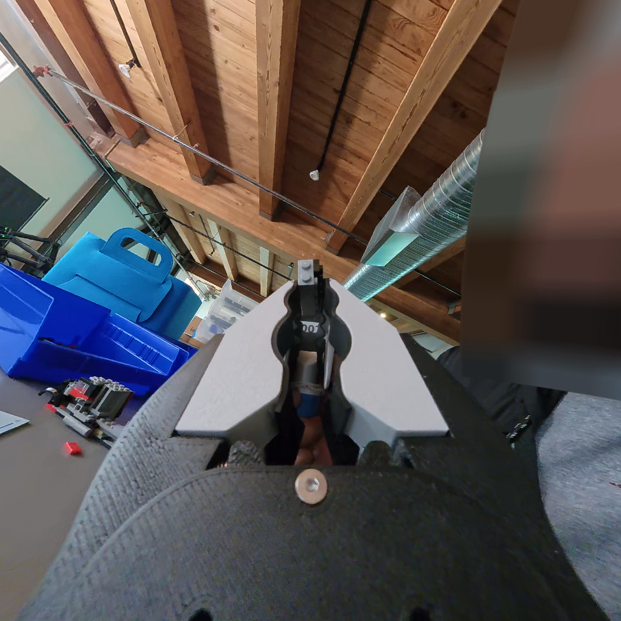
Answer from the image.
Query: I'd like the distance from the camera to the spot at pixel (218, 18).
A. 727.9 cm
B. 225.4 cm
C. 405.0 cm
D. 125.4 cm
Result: B
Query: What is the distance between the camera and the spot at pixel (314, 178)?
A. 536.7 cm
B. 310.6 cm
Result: B
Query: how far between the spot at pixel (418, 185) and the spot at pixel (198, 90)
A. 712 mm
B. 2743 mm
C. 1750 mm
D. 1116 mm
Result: B
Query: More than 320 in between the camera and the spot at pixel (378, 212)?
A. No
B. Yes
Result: A
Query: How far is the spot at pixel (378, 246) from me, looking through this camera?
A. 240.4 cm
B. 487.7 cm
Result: A
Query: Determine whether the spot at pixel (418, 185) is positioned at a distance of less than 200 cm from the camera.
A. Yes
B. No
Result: B
